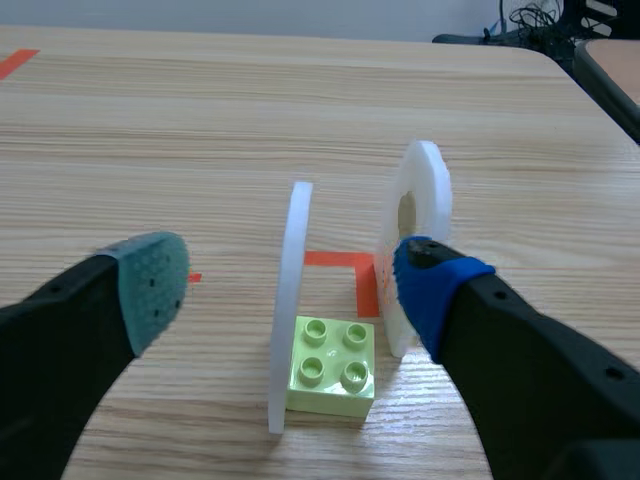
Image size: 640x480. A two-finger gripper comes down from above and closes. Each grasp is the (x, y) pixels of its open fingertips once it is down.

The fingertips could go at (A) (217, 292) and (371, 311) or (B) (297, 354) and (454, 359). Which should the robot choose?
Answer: A

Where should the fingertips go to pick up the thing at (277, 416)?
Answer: [[247, 297], [339, 310]]

